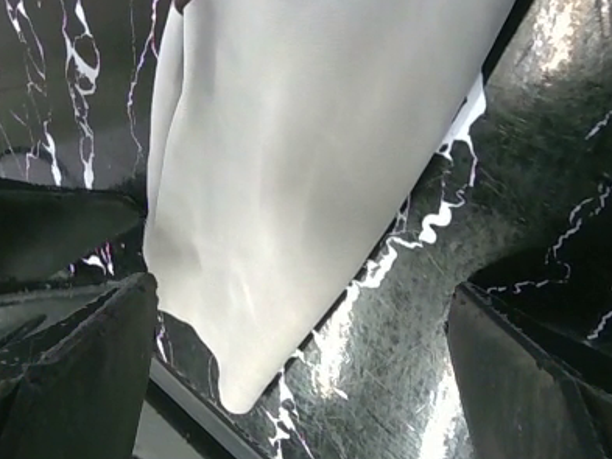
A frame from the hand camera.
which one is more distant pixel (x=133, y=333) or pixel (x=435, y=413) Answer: Pixel (x=435, y=413)
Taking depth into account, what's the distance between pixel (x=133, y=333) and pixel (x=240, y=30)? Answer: Around 0.080 meters
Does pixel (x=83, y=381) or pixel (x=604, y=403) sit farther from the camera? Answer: Pixel (x=83, y=381)
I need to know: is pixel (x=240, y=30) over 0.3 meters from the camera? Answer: Nope
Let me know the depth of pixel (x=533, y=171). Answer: Around 0.125 meters
